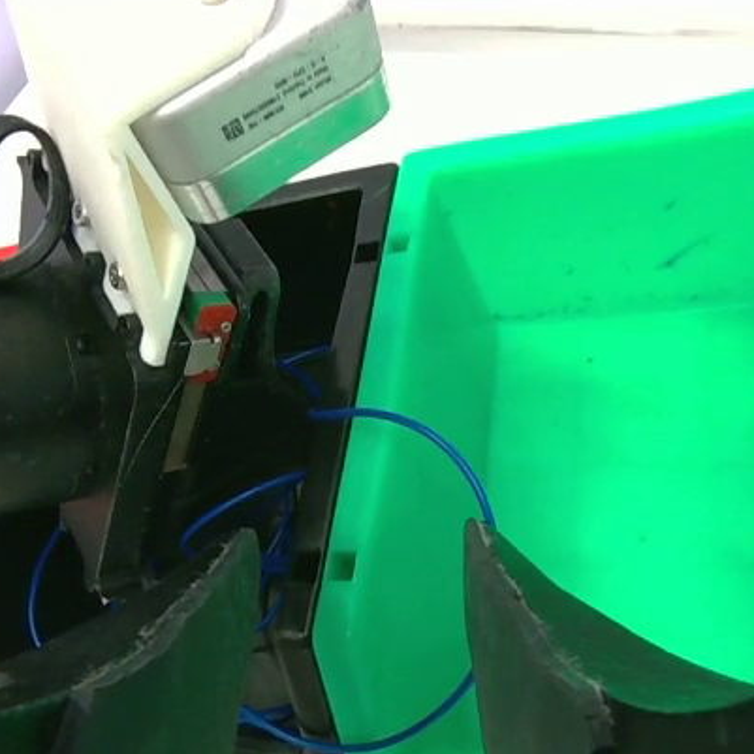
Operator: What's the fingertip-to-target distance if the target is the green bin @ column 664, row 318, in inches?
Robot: It measures 5.9 in.
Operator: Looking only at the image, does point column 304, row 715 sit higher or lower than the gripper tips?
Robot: Point column 304, row 715 is lower in the image.
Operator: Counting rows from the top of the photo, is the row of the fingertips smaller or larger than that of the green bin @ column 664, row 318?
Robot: The row number is larger for the fingertips.
